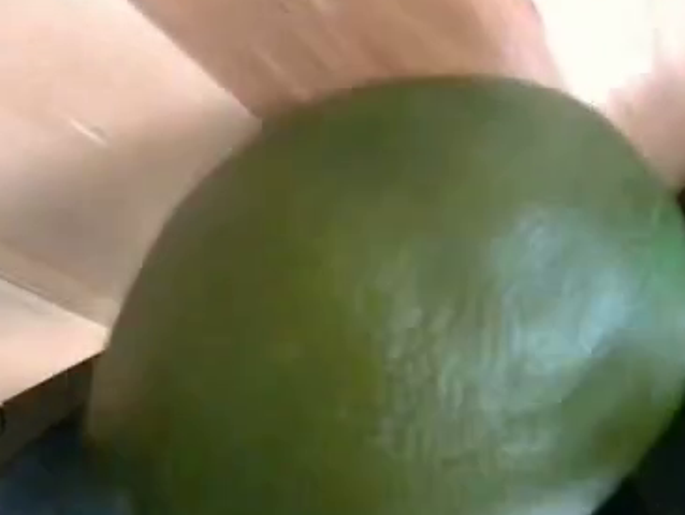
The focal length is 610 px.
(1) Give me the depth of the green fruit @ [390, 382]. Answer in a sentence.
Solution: The green fruit lies at roughly 6.4 cm from the camera.
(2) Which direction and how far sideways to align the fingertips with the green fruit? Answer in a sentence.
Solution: To be in line with the green fruit, the fingertips should slide 0.4 cm to the left.
